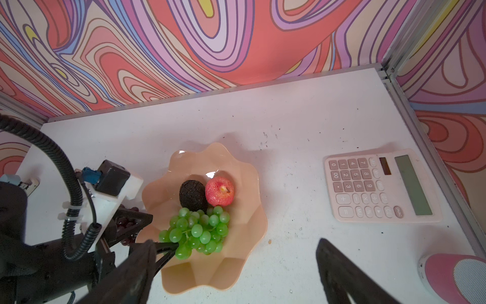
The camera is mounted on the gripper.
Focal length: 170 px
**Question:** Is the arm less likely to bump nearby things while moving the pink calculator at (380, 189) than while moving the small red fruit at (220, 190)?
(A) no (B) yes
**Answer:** A

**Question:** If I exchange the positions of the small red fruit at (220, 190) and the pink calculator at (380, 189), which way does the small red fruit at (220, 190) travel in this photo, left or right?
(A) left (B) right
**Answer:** B

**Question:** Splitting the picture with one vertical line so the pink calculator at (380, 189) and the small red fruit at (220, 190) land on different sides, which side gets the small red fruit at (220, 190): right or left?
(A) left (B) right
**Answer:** A

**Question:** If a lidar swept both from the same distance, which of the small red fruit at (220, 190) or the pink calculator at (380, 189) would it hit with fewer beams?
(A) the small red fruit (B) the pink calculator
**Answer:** A

